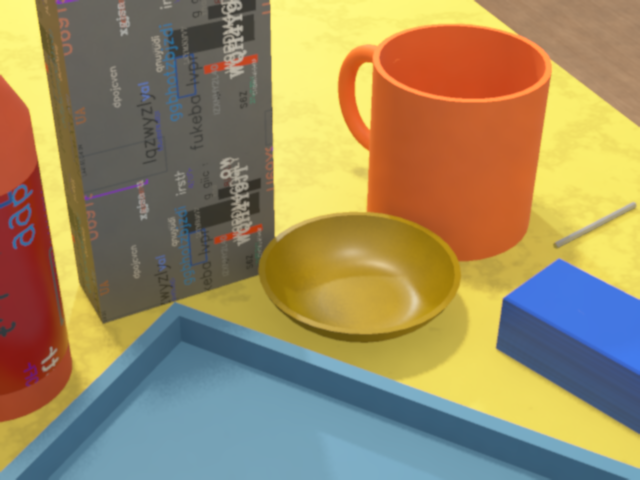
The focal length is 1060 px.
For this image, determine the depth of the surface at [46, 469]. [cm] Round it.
Roughly 42 centimetres.
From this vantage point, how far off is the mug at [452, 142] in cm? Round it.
Roughly 50 centimetres.
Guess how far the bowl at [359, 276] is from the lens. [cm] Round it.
Roughly 53 centimetres.
